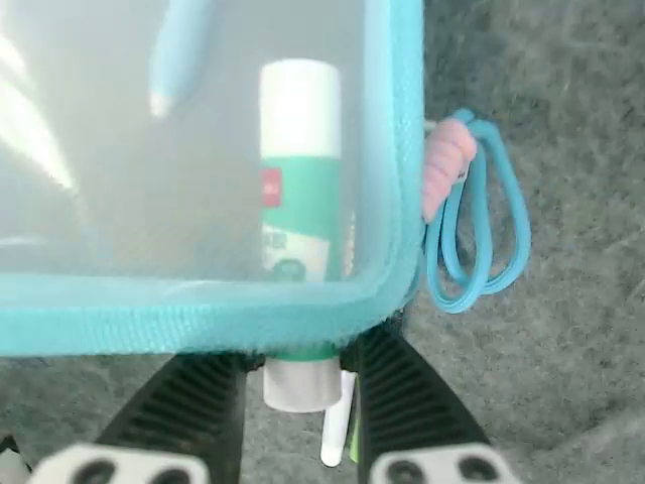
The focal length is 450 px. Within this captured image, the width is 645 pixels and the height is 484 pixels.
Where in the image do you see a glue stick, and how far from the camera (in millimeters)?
(299, 182), 118 millimeters

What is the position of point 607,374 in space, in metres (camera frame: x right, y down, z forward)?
(0.135, 0.065, 0.224)

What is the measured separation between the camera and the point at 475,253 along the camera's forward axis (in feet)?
0.659

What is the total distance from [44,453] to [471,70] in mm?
290

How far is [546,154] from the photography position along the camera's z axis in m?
0.185

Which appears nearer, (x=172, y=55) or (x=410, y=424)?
(x=410, y=424)

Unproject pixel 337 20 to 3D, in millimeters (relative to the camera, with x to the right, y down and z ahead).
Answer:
(2, -79, 163)

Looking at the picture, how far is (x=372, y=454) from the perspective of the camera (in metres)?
0.082

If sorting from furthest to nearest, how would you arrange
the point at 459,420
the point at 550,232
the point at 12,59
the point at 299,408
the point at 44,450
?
the point at 44,450, the point at 550,232, the point at 12,59, the point at 299,408, the point at 459,420

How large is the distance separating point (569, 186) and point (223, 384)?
0.163 m

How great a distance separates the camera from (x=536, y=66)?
0.173m

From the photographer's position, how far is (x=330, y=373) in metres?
0.122

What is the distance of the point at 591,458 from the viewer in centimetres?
24.4

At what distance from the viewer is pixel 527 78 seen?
6.87 inches

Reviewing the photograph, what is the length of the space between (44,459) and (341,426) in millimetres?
168

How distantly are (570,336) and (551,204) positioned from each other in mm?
69

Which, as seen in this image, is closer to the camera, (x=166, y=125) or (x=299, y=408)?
(x=299, y=408)

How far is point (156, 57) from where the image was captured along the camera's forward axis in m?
0.164
